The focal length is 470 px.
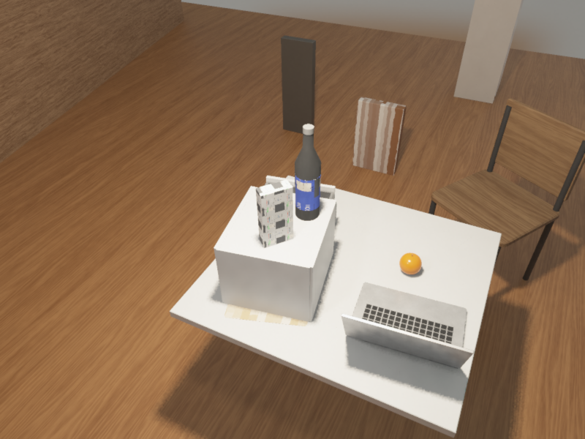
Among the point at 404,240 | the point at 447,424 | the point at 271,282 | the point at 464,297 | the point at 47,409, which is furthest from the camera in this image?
the point at 47,409

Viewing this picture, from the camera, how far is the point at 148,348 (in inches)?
84.70

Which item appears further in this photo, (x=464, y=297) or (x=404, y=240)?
(x=404, y=240)

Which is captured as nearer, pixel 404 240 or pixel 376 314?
pixel 376 314

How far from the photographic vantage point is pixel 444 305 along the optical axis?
4.804ft

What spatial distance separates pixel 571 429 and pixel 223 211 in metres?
2.057

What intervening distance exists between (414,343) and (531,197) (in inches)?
54.08

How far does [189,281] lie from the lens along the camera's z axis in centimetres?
246.9

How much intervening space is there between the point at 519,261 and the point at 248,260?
5.999ft

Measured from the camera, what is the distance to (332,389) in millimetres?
1985

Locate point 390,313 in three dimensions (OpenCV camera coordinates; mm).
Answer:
(299, 288, 1442)

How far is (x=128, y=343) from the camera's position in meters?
2.174

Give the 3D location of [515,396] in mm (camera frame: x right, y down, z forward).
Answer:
(924, 733, 1954)

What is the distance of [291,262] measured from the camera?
4.272 feet

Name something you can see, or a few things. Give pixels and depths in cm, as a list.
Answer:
- box [275, 213]: 128.5 cm
- laptop [411, 320]: 142.2 cm
- bottle [307, 178]: 133.8 cm

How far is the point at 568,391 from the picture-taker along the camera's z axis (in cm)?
196.7

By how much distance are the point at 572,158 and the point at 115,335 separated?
2.191m

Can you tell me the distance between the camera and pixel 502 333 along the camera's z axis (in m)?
2.197
